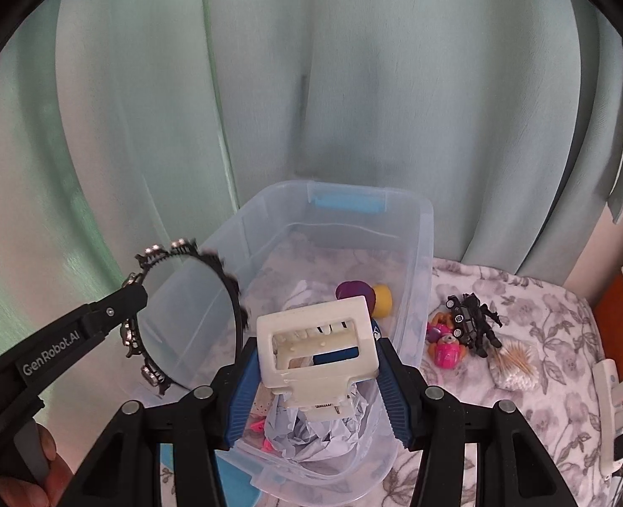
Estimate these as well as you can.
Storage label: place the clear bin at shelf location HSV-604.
Query: Tell me the distance from the viewpoint to the pink toy at 447,353. Measure in cm. Reply in plain English.
Result: The picture puts the pink toy at 447,353 at a depth of 25.0 cm.
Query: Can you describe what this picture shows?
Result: A hand-held gripper holds a white plastic object over a clear bin of assorted items, with small toys on a floral cloth beside it and pale blue-green curtains behind.
Query: How far away from the viewer does pixel 523,348 sit (cm)? Reply in plain English.
Result: The estimated depth of pixel 523,348 from the camera is 23.7 cm.
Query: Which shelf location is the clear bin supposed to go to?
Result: The clear bin should go to shelf location HSV-604.
Query: Distance to the black toy at 475,315 exceeds distance to pixel 212,439 by how much (cm)? Reply in plain English.
Result: The black toy at 475,315 is more remote from the camera than pixel 212,439 by 23.2 cm.
Query: For this image, is the teal curtain at 353,105 less than 10 cm away from the camera? True or false?
Result: false
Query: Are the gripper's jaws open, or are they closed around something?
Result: Closed around a white object
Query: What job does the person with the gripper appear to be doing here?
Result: Moving items into or out of a bin
